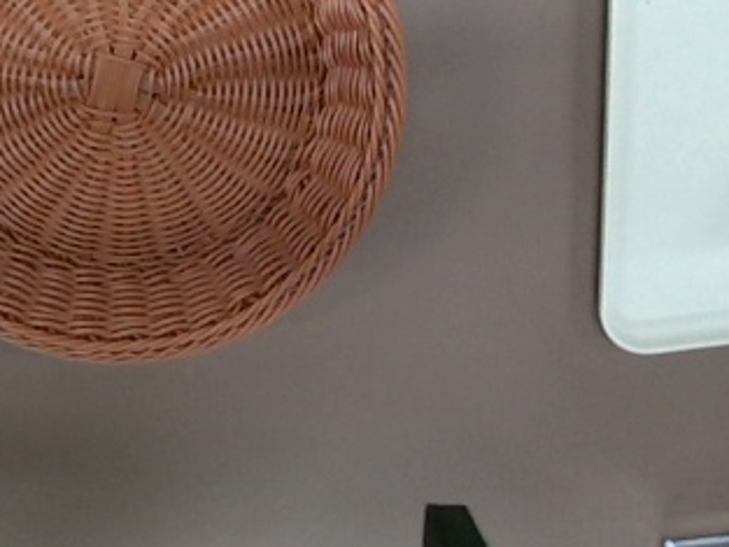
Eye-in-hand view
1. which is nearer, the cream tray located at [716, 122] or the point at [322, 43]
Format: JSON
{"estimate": "point at [322, 43]"}
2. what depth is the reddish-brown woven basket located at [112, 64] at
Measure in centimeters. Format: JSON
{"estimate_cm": 46.5}
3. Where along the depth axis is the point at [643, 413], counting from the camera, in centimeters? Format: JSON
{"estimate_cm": 62.4}
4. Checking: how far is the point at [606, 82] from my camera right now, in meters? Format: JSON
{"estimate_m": 0.527}
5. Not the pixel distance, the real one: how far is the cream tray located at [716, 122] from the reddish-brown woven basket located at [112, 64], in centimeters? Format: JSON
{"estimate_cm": 34.5}
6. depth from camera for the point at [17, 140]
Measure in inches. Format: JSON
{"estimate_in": 18.6}
